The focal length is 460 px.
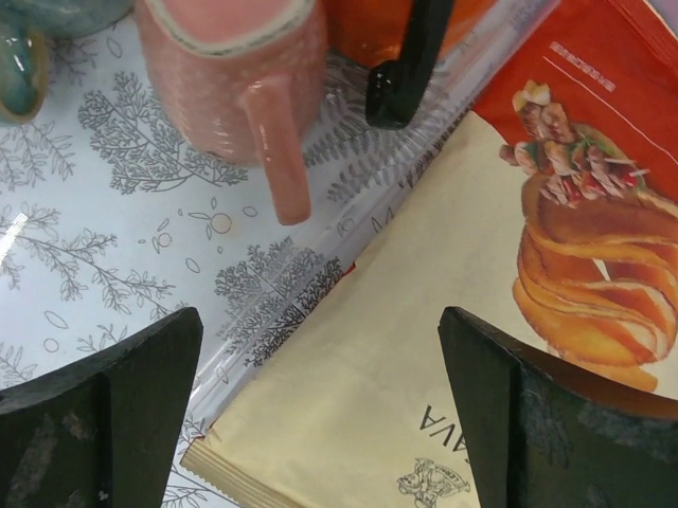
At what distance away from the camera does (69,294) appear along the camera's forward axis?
19.4cm

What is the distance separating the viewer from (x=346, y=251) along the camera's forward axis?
212 millimetres

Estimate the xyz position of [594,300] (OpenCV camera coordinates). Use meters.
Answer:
(0.109, 0.020, 0.199)

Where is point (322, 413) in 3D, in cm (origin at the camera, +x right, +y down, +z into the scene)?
(-0.7, 6.8, 19.3)

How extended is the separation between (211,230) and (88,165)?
0.194 ft

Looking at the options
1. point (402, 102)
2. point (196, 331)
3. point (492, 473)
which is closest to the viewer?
point (492, 473)

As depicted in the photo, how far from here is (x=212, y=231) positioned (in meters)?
0.202

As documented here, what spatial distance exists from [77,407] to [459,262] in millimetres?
152

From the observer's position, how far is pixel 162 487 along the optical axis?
0.367ft

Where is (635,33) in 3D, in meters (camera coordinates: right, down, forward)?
(0.135, -0.101, 0.214)

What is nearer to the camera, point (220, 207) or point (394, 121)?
point (394, 121)

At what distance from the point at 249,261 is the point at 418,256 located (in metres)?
0.075

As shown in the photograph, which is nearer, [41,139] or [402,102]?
[402,102]

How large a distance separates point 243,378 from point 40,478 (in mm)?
145

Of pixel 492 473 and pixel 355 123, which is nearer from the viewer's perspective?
pixel 492 473

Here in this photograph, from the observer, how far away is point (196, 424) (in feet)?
0.668

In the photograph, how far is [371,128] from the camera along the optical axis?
212 mm

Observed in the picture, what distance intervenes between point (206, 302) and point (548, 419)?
0.156m

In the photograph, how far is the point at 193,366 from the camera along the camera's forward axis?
0.139 meters

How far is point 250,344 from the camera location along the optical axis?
206 mm

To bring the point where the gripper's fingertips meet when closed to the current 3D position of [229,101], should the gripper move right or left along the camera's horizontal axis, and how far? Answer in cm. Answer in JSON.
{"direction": "left", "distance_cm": 2.5}

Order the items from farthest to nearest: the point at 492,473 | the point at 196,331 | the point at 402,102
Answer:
the point at 402,102 → the point at 196,331 → the point at 492,473

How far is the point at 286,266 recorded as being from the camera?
0.208 metres

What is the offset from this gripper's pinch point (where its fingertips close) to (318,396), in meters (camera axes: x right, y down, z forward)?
(-0.002, 0.040, 0.042)

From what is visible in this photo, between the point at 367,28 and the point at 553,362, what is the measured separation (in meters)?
0.142

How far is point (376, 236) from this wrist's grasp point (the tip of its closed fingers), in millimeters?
57

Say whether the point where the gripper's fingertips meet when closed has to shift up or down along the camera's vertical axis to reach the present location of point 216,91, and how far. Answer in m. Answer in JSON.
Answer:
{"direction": "up", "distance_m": 0.065}
